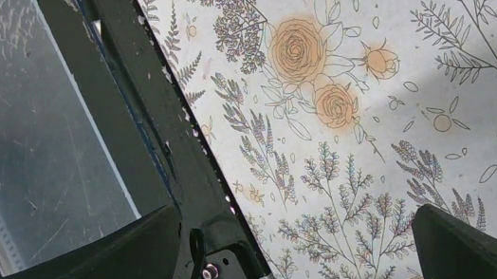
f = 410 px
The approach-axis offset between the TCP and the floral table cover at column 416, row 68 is 0.096 m.
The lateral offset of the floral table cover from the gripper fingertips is 0.063 m to the right.
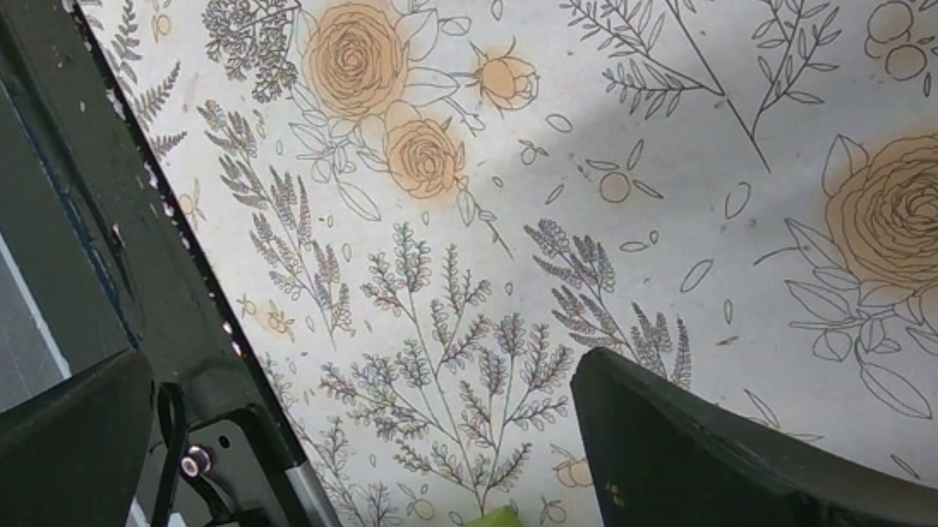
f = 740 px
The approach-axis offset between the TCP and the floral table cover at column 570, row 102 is 0.101 m.
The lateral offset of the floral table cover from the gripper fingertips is 0.062 m to the right.
